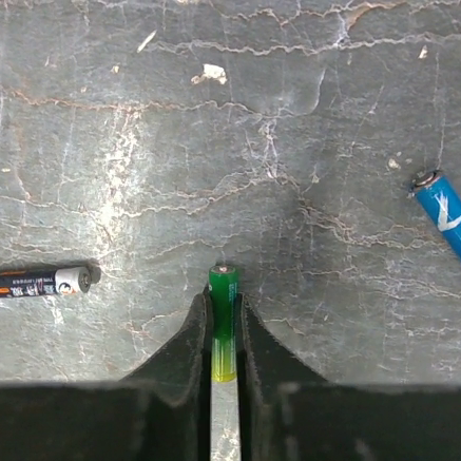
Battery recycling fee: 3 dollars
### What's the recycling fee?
3 dollars.

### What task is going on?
A gripper seems to be picking up a battery.

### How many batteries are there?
Three batteries.

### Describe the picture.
A dark gripper is around a green battery on a cracked grey stone-like surface, with a black battery to the left and a blue one to the right.

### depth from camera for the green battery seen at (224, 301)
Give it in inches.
5.6 in, roughly.

